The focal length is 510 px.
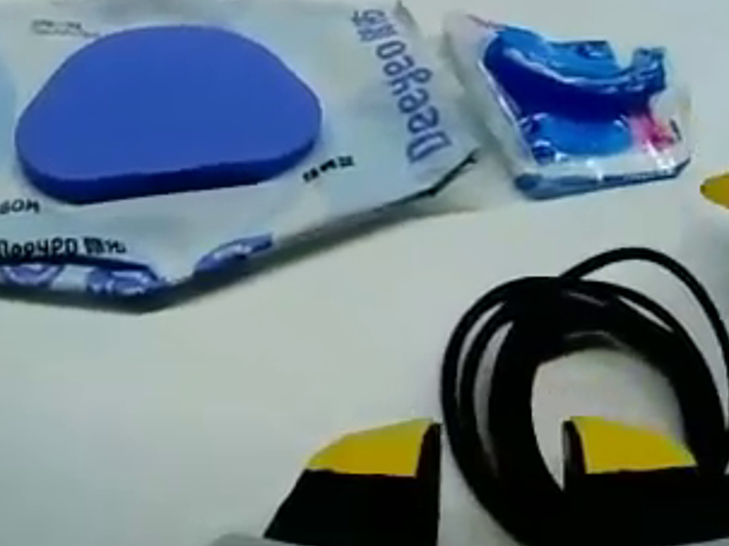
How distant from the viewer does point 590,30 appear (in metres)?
0.293

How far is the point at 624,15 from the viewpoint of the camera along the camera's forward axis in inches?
12.98

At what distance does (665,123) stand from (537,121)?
100 millimetres

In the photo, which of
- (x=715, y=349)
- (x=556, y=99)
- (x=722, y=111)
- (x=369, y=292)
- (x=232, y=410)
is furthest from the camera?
(x=722, y=111)

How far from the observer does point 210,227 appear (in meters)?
0.150

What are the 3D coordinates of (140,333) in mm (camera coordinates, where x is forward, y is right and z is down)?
(130, -62, 18)

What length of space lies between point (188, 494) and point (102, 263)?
0.064 meters

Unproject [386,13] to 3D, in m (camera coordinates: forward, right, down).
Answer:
(0.200, 0.005, -0.111)

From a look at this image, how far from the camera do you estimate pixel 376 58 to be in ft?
0.610

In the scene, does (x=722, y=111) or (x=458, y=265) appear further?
(x=722, y=111)

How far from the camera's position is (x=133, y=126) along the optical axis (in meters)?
0.147

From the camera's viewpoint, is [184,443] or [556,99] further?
[556,99]

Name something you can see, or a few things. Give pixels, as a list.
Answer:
- clear plastic packet (576, 111)

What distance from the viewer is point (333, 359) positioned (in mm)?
141

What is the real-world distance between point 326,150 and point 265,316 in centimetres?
6.1

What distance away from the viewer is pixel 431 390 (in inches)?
5.63

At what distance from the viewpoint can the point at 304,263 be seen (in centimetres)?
15.4

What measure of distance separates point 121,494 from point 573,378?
14.0cm
